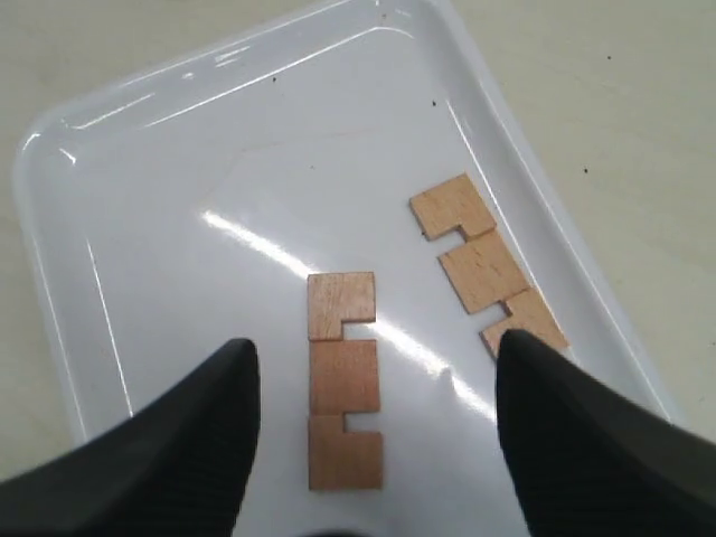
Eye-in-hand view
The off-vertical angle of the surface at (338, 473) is 89 degrees.
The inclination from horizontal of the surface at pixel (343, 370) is 3 degrees.
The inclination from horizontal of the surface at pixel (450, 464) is 0 degrees.
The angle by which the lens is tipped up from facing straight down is 14 degrees.
